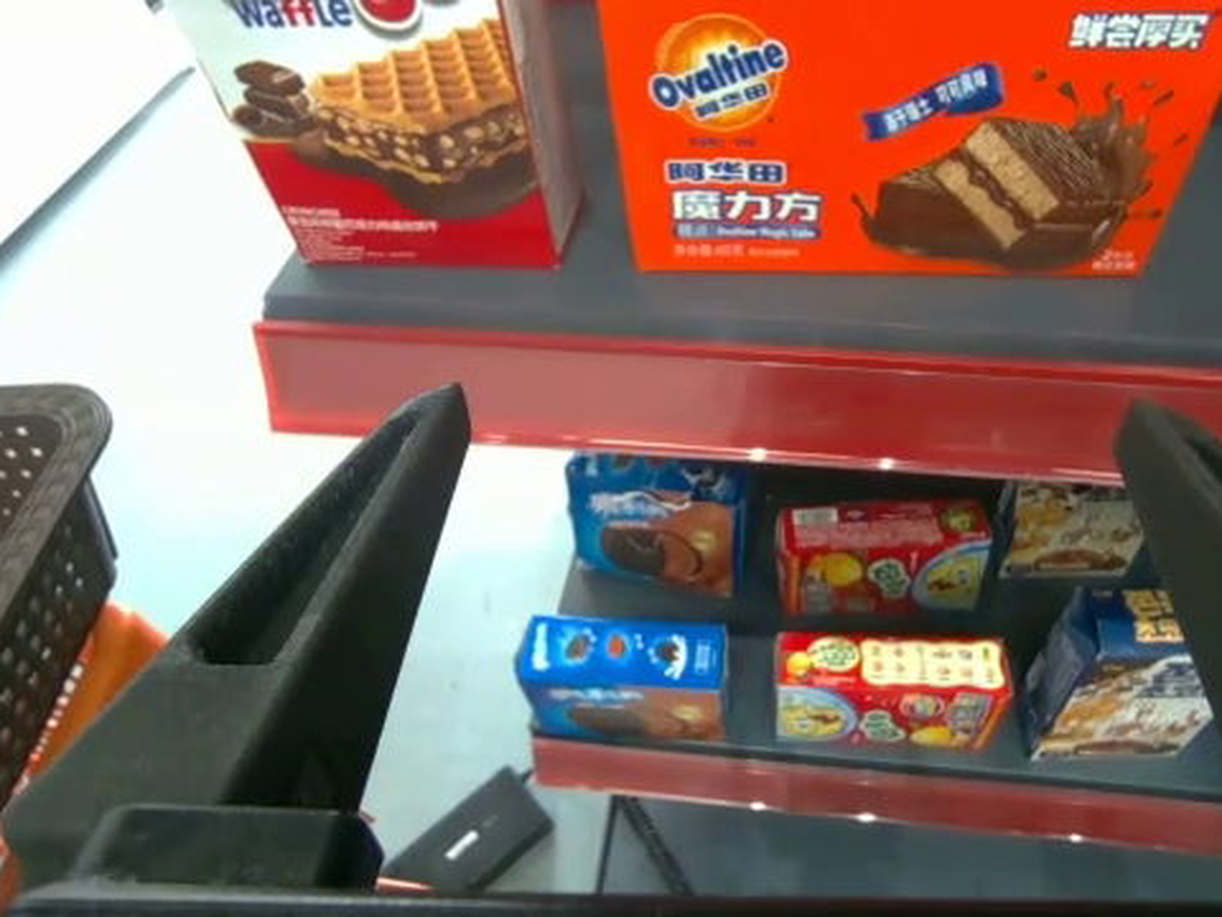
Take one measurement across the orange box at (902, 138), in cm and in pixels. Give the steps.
Real size ~ 15.7 cm
Endpoints: (617, 138), (1202, 138)
Size in pixels = 1202 - 617 = 585 px
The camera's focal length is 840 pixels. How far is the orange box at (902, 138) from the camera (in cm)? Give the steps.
Depth = focal length * real size / size in pixels = 840 * 15.7 / 585 = 22.5 cm
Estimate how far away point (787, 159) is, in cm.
23.6
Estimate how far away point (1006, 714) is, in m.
0.54
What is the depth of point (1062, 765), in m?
0.51
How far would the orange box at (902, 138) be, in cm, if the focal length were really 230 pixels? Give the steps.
Depth = focal length * real size / size in pixels = 230 * 15.7 / 585 = 6.2 cm
